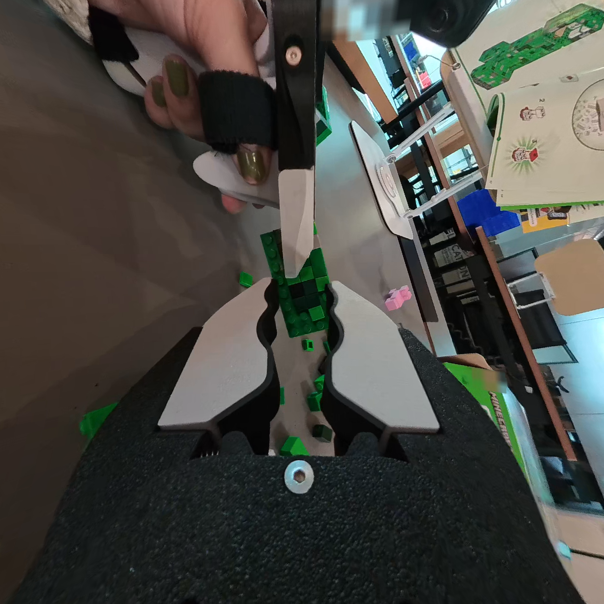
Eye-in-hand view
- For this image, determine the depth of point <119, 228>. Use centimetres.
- Depth: 11.6 centimetres.
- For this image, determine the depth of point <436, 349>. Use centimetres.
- Depth: 44.3 centimetres.
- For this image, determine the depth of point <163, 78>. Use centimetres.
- Depth: 11.5 centimetres.
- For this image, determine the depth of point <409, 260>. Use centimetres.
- Depth: 48.8 centimetres.
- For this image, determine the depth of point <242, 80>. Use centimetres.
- Depth: 9.5 centimetres.
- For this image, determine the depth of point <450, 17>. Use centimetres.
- Depth: 12.3 centimetres.
